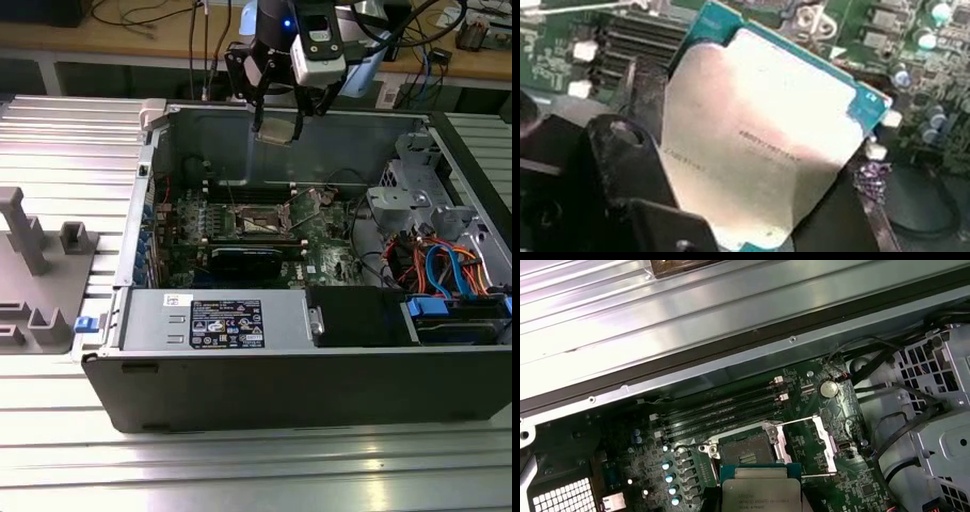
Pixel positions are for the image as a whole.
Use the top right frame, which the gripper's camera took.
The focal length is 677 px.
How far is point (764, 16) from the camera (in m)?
0.307
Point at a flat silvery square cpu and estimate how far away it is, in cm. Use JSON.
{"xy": [757, 143], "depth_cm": 14.4}
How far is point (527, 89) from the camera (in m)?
0.335
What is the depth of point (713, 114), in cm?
14.1
